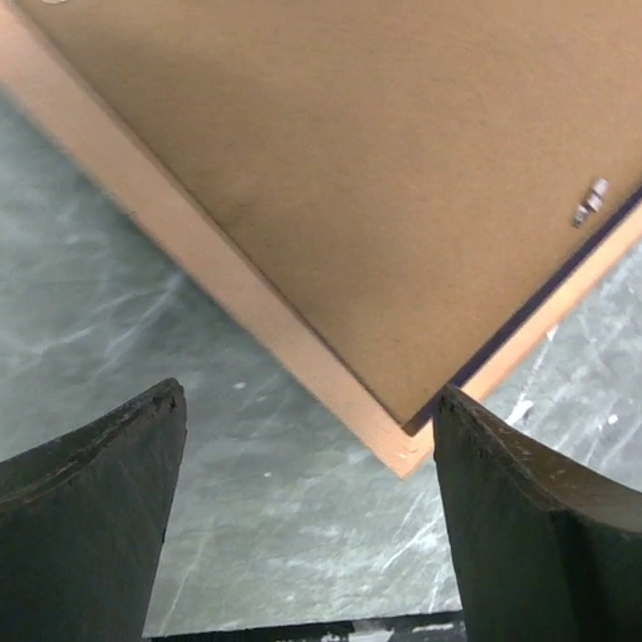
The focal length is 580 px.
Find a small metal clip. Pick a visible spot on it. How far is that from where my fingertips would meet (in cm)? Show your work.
Where the fingertips would meet: at (309, 392), depth ≈ 14.9 cm
Small metal clip: at (591, 203), depth ≈ 24.4 cm
Forward = object depth - fingertip depth = 24.4 - 14.9 = 9.5 cm
Right of the fingertips ≈ 11.6 cm
Down from the fingertips ≈ -6.9 cm
Total distance = √(forward² + right² + down²) = √(9.5² + 11.6² + (-6.9)²) = 16.5 cm
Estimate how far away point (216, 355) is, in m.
0.20
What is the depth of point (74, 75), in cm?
13.8
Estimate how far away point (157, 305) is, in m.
0.19
